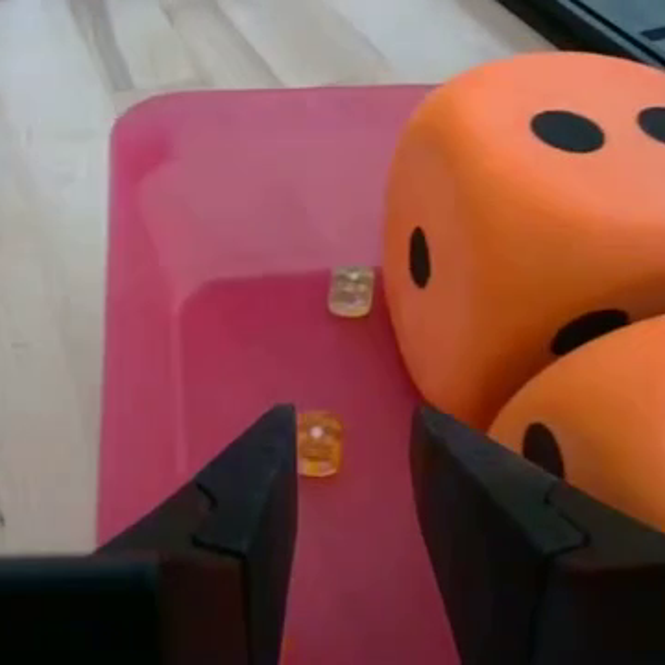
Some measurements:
Suppose a robot must pull the orange die near (592,205), not push it, so it ends up further off-centre in the image. Which side of the orange die near (592,205) should the gripper hold, left or right?
(A) left
(B) right
B

If the next step is backing off from the orange die near (592,205), which way, right or left in the camera image, should the gripper head?
(A) right
(B) left
B

